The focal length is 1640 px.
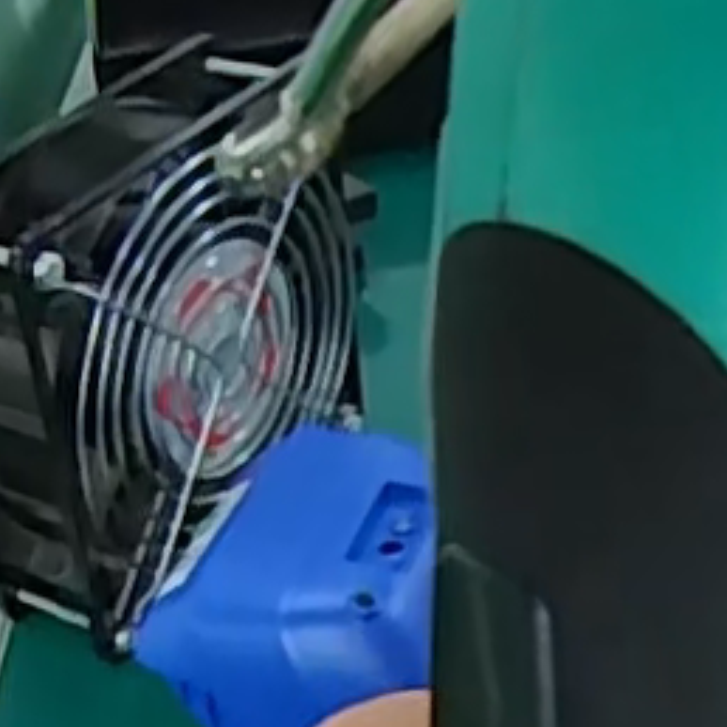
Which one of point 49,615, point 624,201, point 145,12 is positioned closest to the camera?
point 624,201

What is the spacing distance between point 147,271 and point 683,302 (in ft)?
1.063

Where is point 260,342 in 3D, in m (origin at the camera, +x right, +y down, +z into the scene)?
(-0.027, -0.005, 0.423)

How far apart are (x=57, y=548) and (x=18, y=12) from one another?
1.779 metres

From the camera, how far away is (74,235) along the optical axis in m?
0.359

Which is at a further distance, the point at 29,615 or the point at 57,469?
the point at 29,615

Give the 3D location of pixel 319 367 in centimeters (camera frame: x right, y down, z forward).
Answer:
(-1.2, 0.1, 44.0)

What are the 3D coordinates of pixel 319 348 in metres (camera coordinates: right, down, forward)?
(-0.012, -0.004, 0.440)

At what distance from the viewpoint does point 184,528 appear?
411 mm

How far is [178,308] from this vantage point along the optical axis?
1.332 feet

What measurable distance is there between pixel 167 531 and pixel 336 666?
0.256 ft

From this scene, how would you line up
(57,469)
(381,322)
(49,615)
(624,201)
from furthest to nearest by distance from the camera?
1. (381,322)
2. (49,615)
3. (57,469)
4. (624,201)

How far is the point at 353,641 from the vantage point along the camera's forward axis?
1.141ft

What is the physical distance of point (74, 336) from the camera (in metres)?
0.362

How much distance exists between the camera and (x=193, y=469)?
0.409m

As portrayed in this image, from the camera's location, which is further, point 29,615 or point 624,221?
point 29,615

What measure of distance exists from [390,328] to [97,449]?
0.172 metres

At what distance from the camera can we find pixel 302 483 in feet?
1.267

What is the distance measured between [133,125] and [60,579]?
117 mm

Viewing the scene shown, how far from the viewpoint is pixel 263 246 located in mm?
412

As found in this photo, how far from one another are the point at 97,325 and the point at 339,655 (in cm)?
9.3

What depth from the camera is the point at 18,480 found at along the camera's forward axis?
0.387 metres

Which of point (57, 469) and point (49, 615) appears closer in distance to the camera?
point (57, 469)
